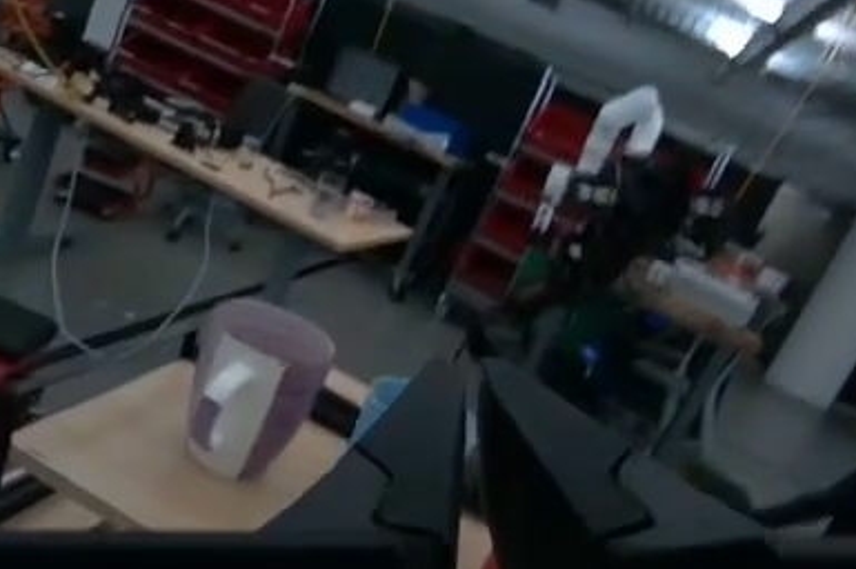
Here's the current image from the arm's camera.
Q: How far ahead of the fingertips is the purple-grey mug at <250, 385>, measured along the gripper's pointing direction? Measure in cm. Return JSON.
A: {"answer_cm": 30.1}
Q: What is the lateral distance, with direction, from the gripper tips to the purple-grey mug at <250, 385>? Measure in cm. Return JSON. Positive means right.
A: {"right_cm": -11.4}
